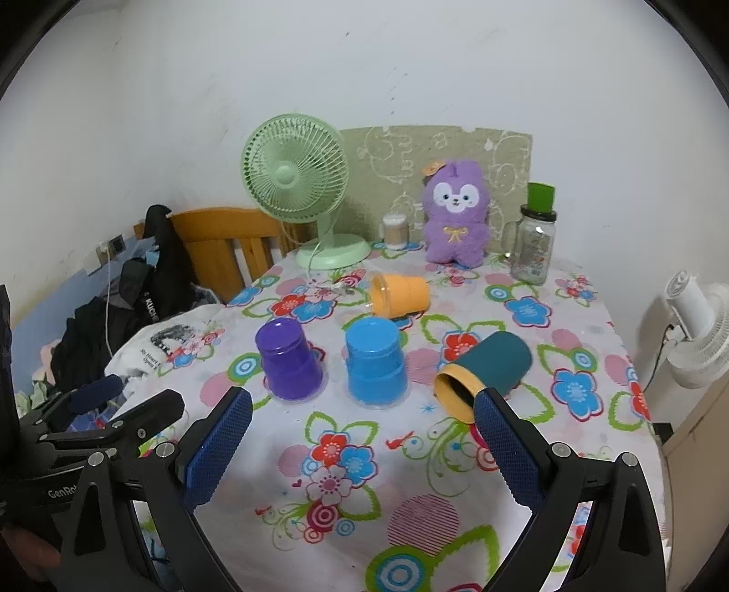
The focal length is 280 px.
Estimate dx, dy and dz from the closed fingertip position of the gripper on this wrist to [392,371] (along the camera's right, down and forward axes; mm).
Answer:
(28, 22, 140)

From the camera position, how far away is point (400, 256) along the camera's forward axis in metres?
0.602

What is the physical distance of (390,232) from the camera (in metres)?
0.617

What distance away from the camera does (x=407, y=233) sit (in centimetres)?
63.3

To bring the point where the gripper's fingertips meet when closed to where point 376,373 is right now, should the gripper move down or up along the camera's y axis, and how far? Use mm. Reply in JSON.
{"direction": "down", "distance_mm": 22}

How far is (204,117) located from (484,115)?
2.614 ft

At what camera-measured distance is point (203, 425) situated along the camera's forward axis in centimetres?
7.9

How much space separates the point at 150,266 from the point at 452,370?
971 millimetres

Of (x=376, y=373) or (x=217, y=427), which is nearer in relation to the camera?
(x=217, y=427)

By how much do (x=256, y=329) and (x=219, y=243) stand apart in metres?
0.581

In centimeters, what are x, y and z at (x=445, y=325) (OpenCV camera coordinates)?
(12.0, 2.0, 39.3)

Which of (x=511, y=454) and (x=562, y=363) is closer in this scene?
(x=511, y=454)

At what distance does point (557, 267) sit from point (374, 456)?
0.556m

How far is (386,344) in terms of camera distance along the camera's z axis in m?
0.256

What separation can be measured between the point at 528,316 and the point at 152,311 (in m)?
1.058

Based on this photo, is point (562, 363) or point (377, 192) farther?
point (377, 192)

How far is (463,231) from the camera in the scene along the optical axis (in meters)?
0.500

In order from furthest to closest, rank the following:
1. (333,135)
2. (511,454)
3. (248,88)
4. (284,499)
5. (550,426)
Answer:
1. (248,88)
2. (333,135)
3. (550,426)
4. (284,499)
5. (511,454)

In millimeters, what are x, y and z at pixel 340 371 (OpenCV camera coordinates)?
(-27, 74, 341)

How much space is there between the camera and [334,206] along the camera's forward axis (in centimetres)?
49.7

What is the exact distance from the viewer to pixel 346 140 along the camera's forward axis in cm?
56.8

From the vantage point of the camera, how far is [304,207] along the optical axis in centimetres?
48.7

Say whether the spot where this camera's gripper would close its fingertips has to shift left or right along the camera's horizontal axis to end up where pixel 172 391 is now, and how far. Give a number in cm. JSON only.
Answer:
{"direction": "left", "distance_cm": 10.7}

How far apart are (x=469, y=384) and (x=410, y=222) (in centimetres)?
48.7

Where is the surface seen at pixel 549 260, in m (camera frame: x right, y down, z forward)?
(0.343, -0.095, 0.425)

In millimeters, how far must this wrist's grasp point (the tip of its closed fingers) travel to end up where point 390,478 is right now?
148

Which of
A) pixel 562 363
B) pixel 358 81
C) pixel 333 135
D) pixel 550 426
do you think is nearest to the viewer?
pixel 550 426
